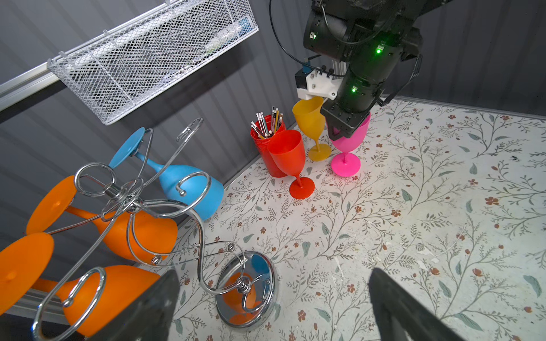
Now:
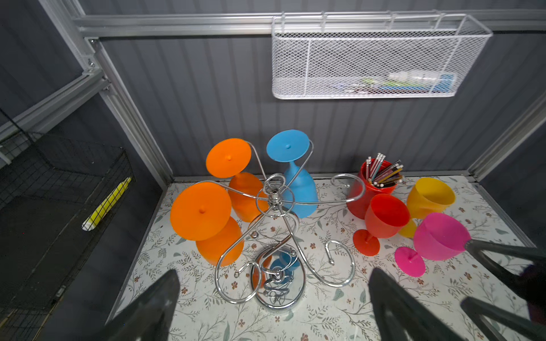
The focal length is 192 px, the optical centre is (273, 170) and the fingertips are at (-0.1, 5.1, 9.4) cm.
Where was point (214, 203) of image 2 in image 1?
[28, 260]
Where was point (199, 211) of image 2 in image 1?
[6, 282]
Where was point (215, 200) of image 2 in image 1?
[30, 256]
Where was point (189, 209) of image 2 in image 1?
out of view
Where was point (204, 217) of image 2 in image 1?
[11, 287]
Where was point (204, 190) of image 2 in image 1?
[10, 255]
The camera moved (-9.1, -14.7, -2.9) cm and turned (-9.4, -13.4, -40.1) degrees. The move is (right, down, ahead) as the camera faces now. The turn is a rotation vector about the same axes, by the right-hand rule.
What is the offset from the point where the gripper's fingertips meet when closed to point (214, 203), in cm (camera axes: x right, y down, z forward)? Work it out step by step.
In image 1: (28, 260)
Lens distortion: small
Without the rotation = (28, 260) rotated by (9.4, 13.4, 40.1) degrees = (127, 87)
Shift in y = 87 - 203 = -116 px
Pixels from centre = 87 - 170 = -83 px
Depth = (focal length * move down - pixels from centre * move ahead) / shift = (192 * (-14.7) - (-83) * (-2.9)) / (-116) = (-2822.4 - 240.7) / (-116) = -3063.1 / (-116) = 26.4 cm
Right of the camera ~ -8.1 cm
Down from the camera ~ 4.2 cm
Offset = (right, down, depth) - fingertips = (-8.1, 4.2, 26.4) - (-0.1, 5.1, 9.4) = (-8.0, -0.9, 17.0) cm
If I closed now, would that point be between the fingertips? no
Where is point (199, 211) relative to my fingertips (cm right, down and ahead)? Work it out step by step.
In image 1: (6, 282)
Lens distortion: small
Without the rotation = (6, 282) rotated by (9.4, 13.4, 40.1) degrees = (109, 91)
Shift in y = 91 - 211 = -120 px
Pixels from centre = 91 - 170 = -79 px
Depth = (focal length * move down - pixels from centre * move ahead) / shift = (192 * (-14.7) - (-79) * (-2.9)) / (-120) = (-2822.4 - 229.1) / (-120) = -3051.5 / (-120) = 25.4 cm
Right of the camera ~ -9.8 cm
Down from the camera ~ 5.1 cm
Offset = (right, down, depth) - fingertips = (-9.8, 5.1, 25.4) - (-0.1, 5.1, 9.4) = (-9.7, 0.0, 16.0) cm
If I closed now, would that point be between the fingertips? no
